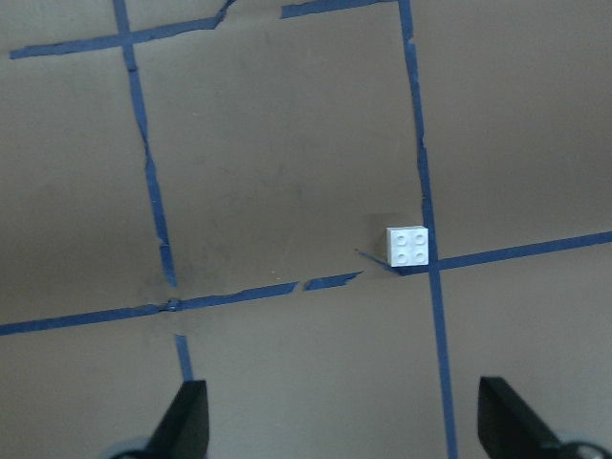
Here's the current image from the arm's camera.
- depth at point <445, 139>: 39.2 centimetres
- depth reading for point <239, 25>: 38.0 centimetres
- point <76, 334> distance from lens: 40.9 centimetres
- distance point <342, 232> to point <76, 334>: 26.3 centimetres
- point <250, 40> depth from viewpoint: 38.1 centimetres
